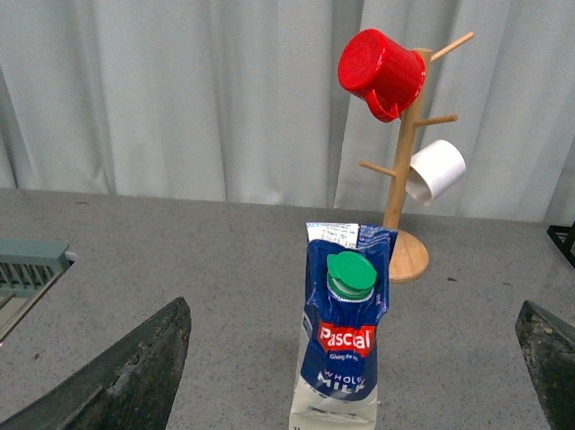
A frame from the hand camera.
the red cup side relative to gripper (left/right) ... right
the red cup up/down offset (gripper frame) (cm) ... up: 1.8
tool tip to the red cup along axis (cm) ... 34.3
